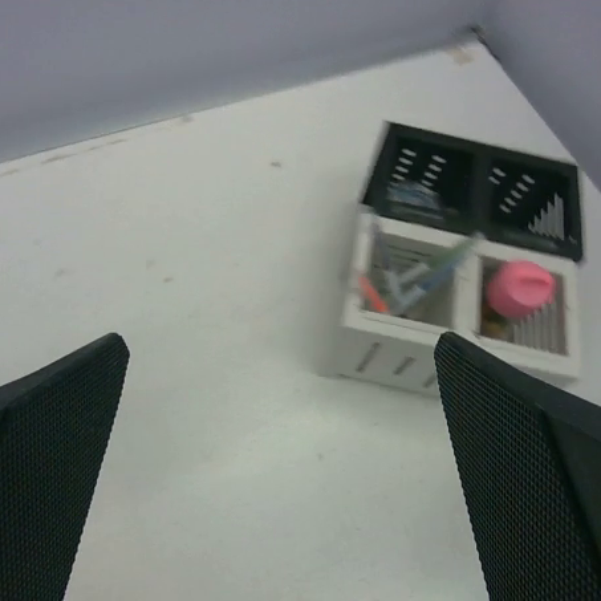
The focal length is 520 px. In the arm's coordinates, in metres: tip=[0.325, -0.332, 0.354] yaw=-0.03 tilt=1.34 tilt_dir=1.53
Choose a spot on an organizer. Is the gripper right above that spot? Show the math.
Organizer: pixel (461, 186)
Going straight down, the gripper lands at: (258, 502)
Gap right in the picture ~ 0.183 m
Gap up in the picture ~ 0.275 m
Picture right, in the arm's axes = (cos(yaw), sin(yaw)) = (cos(-0.03), sin(-0.03)) = (1.000, -0.030)
Picture up, in the arm's axes = (-sin(yaw), cos(yaw)) = (0.030, 1.000)
Move = gap right * picture right + gap up * picture up = 0.183 * (1.000, -0.030) + 0.275 * (0.030, 1.000) = (0.191, 0.270) m
Goal = tip + move = (0.325, -0.332) + (0.191, 0.270) = (0.516, -0.062) m
Distance to move = sqrt(0.191**2 + 0.270**2) = 0.331 m
Lined up (within 0.02 m)? 0.331 >= 0.02, so no
